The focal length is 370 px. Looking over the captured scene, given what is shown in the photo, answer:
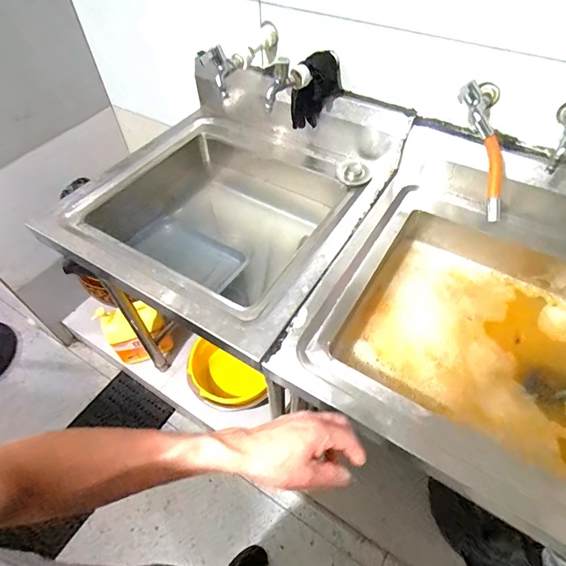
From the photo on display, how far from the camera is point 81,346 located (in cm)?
159.0

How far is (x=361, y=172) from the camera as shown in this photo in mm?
870

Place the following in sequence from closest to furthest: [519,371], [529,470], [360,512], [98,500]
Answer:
[98,500], [529,470], [519,371], [360,512]

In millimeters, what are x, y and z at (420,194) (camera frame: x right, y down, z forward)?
(307, -198, 826)

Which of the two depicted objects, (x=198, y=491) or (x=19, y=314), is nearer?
(x=198, y=491)

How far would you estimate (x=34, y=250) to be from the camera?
1295 millimetres

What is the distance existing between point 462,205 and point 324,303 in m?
0.407

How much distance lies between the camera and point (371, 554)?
1170 mm

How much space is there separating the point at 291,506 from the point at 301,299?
0.932 metres

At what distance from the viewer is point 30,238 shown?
4.092 ft

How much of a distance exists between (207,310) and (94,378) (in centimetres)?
118.8

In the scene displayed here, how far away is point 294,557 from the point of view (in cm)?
118.6

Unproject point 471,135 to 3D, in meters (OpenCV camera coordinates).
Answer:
(0.389, -0.305, 0.765)

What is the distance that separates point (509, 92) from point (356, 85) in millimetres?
326

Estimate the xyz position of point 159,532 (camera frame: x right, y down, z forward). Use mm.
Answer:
(-410, 827, 1227)

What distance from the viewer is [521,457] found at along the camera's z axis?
58.4cm

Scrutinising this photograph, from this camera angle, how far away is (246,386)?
55.81 inches

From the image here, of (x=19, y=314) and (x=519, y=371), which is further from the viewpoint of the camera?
(x=19, y=314)

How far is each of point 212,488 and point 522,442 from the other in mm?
1041

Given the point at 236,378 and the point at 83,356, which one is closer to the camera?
the point at 236,378

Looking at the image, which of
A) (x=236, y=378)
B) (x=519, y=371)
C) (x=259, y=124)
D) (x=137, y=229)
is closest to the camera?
(x=519, y=371)

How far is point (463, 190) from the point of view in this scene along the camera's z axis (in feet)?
2.678

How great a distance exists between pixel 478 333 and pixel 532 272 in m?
0.212
